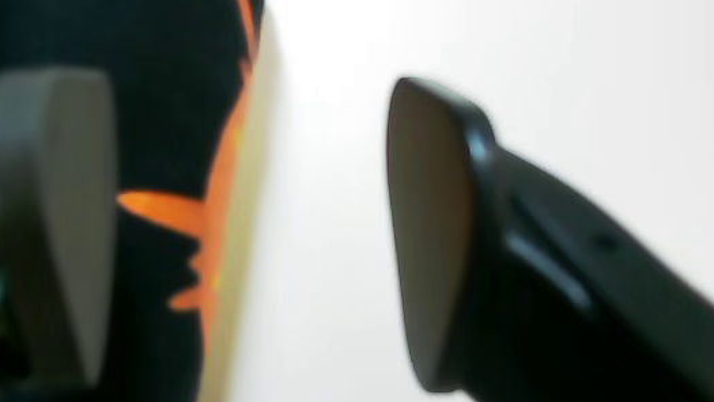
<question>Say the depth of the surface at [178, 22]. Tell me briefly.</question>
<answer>Somewhere near 135 mm.</answer>
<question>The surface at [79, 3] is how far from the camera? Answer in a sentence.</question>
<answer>The surface at [79, 3] sits about 125 mm away.</answer>
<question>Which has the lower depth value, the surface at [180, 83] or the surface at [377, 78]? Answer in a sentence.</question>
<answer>The surface at [180, 83] sits closer.</answer>
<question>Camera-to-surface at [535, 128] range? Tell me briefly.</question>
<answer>Around 231 mm.</answer>
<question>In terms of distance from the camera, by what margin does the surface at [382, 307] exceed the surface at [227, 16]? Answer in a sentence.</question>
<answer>It's 60 mm deeper.</answer>
